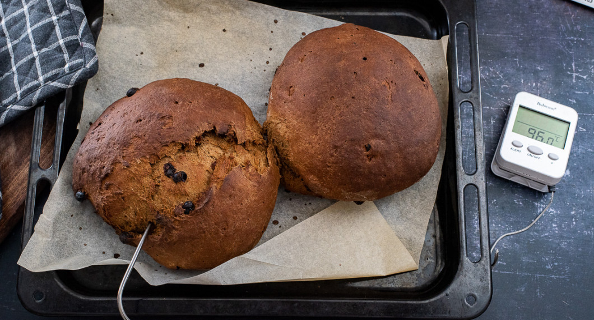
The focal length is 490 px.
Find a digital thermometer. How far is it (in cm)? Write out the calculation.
Pixel: (534, 141)
Opposite edges: (521, 183), (548, 100)
Apparent span = √((548 − 521)² + (183 − 100)²) = 87 px
Physical span ≈ 8.7 cm
Depth = focal length × physical span ÷ apparent span = 490 × 8.7 ÷ 87 = 49.0 cm
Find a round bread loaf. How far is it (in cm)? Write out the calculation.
Pixel: (179, 173)
Opposite edges: (90, 128), (268, 216)
Apparent span = √((268 − 90)² + (216 − 128)²) = 199 px
Physical span ≈ 16.0 cm
Depth = focal length × physical span ÷ apparent span = 490 × 16.0 ÷ 199 = 39.4 cm
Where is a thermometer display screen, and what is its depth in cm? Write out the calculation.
Pixel: (541, 127)
Opposite edges: (515, 118), (566, 137)
Apparent span = √((566 − 515)² + (137 − 118)²) = 54 px
Physical span ≈ 5.5 cm
Depth = focal length × physical span ÷ apparent span = 490 × 5.5 ÷ 54 = 49.9 cm
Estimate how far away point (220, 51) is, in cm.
48.1
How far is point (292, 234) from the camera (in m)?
0.441
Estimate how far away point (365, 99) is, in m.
0.402
